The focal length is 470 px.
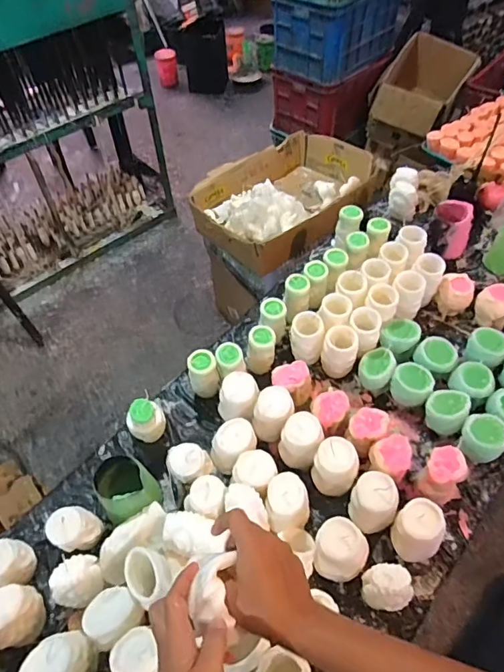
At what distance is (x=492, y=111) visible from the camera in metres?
1.32

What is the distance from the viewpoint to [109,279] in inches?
77.58

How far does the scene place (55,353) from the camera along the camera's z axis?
1.77 m

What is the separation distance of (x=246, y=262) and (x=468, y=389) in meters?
0.62

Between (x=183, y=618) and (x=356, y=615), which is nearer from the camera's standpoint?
(x=183, y=618)

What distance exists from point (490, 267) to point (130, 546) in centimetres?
92.8

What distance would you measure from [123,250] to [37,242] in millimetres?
349

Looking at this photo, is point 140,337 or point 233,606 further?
point 140,337

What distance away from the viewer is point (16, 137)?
1.60 meters

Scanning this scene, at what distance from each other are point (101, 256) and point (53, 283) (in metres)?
0.23

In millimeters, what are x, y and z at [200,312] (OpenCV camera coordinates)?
(-204, -95, 1868)

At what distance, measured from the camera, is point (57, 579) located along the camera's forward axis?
2.115 ft

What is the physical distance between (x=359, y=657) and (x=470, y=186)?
3.182 ft

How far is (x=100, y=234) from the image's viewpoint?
2.07 meters

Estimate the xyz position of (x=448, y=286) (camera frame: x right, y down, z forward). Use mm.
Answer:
(398, -99, 948)

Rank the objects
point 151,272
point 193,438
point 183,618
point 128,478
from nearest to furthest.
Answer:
point 183,618
point 128,478
point 193,438
point 151,272

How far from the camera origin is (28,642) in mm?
660

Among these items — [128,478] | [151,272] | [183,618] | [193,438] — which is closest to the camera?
[183,618]

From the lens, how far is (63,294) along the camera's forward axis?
6.366 feet

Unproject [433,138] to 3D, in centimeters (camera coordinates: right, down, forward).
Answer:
(49.8, -54.2, 128.7)

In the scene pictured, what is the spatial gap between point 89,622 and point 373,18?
6.725 ft

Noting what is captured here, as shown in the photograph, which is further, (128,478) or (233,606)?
(128,478)

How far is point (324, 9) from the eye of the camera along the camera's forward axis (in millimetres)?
1626
